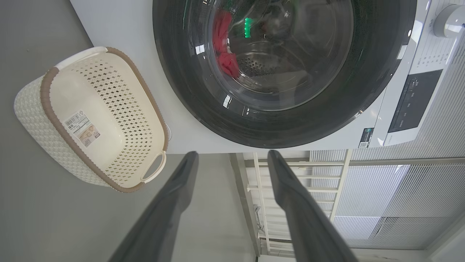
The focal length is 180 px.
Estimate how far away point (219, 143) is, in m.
0.527
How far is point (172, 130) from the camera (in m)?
0.520
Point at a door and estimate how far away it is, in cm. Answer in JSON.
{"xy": [181, 73], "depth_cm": 41.2}
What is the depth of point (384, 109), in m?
0.422
